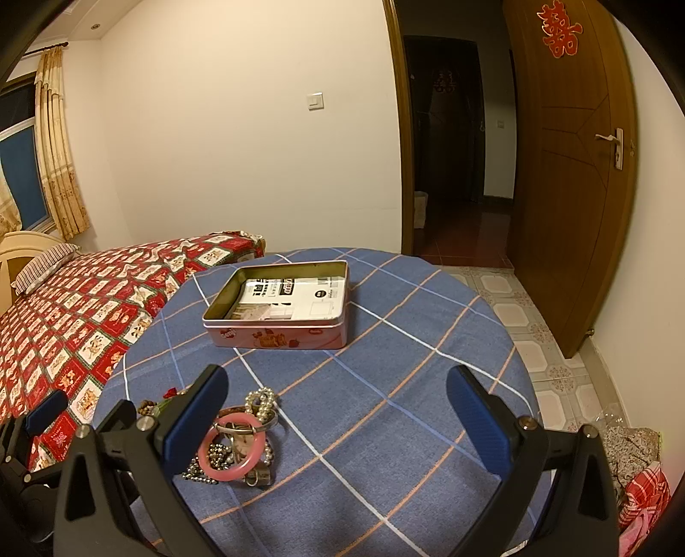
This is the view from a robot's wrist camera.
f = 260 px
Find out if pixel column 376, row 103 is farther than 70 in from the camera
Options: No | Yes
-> No
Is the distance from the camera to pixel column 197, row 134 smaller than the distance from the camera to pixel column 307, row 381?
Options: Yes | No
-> No
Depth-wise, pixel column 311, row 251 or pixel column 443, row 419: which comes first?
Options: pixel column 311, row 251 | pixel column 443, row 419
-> pixel column 443, row 419
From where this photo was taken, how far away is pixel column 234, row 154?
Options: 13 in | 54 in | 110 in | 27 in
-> 54 in
